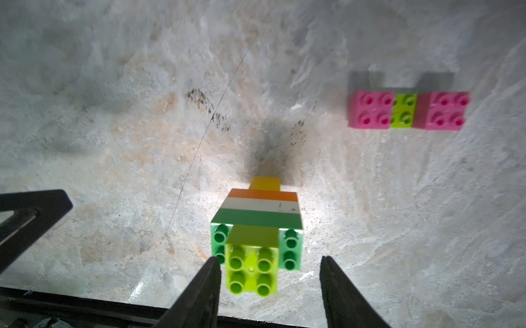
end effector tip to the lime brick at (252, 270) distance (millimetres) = 21
